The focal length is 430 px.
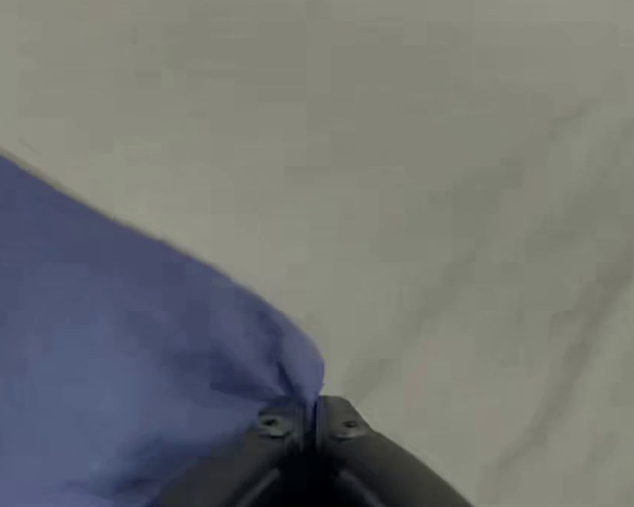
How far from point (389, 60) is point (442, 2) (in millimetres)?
135

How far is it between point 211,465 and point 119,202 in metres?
0.148

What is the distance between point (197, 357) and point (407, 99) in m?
0.192

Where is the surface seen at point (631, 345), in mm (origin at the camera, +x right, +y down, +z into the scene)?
(142, 45, 159)

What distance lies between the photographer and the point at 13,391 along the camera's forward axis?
0.119m

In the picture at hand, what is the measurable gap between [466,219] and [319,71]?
5.35 inches

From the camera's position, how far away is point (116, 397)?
124 millimetres

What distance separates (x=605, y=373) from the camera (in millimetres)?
153

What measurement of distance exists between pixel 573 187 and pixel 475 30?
176mm

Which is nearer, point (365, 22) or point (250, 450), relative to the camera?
point (250, 450)

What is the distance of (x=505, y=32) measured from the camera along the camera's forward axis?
30.9 cm

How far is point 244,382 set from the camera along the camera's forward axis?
131 millimetres

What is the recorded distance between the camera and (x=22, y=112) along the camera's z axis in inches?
9.00

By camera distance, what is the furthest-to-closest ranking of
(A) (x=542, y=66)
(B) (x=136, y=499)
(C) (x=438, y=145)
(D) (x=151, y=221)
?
(A) (x=542, y=66) > (C) (x=438, y=145) > (D) (x=151, y=221) > (B) (x=136, y=499)

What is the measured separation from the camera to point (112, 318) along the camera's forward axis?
13.6 cm

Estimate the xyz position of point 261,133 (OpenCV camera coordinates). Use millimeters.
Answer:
(-29, -64, 220)

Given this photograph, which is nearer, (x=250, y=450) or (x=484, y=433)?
(x=250, y=450)

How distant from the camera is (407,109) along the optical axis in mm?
238

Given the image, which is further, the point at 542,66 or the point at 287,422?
the point at 542,66

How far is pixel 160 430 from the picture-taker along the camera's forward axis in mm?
122

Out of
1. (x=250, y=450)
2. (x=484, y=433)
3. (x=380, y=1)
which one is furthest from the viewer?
(x=380, y=1)

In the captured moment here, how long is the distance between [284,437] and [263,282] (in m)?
0.087

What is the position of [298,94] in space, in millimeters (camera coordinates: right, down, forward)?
(-11, -93, 240)
